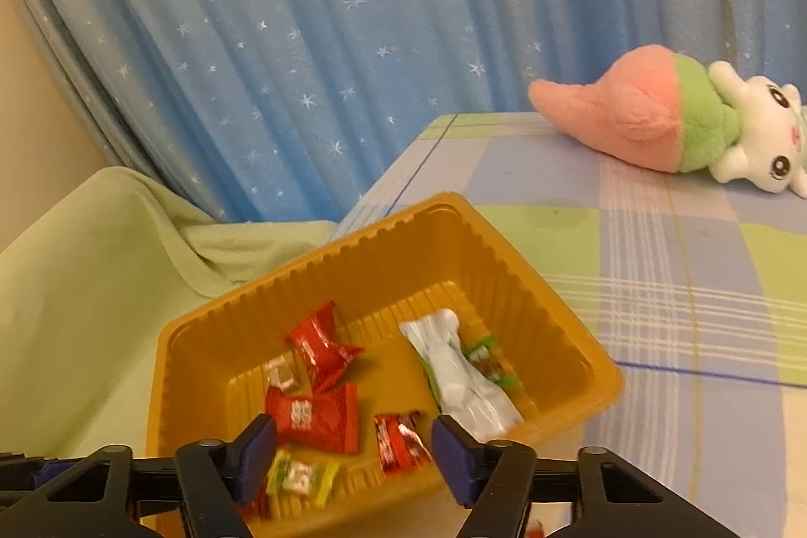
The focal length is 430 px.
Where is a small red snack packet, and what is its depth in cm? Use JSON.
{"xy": [327, 357], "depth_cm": 30.9}
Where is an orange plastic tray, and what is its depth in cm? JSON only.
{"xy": [433, 256], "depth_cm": 34.0}
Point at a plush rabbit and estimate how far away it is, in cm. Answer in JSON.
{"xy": [663, 113], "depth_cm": 27.2}
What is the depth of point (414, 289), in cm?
35.1
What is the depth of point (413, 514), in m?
0.231
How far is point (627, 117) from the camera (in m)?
0.299
